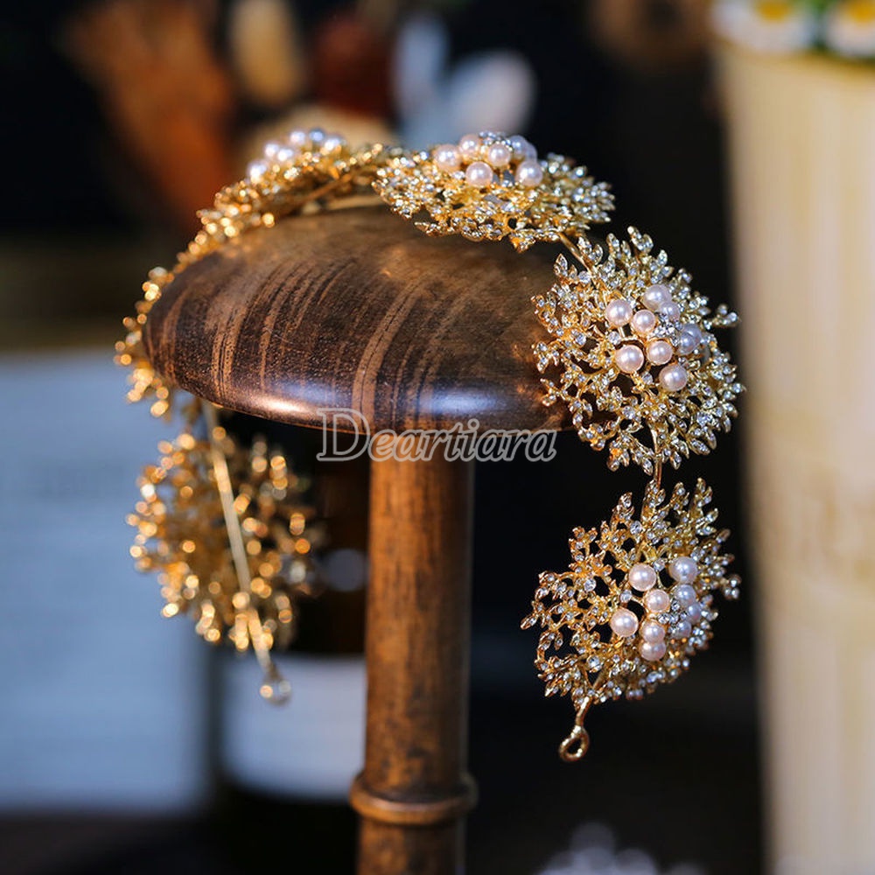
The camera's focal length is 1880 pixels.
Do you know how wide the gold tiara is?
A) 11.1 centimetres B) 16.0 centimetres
B

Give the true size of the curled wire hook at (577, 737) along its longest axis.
1.6 centimetres

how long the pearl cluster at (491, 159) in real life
2.9 centimetres

